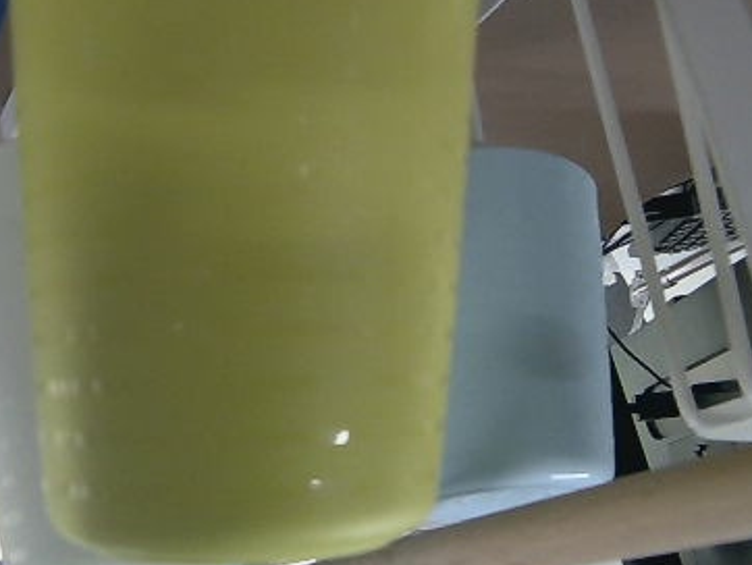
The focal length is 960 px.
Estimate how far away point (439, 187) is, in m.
0.140
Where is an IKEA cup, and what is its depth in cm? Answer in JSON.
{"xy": [246, 77], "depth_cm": 12.1}
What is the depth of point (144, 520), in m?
0.123
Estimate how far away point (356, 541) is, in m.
0.128
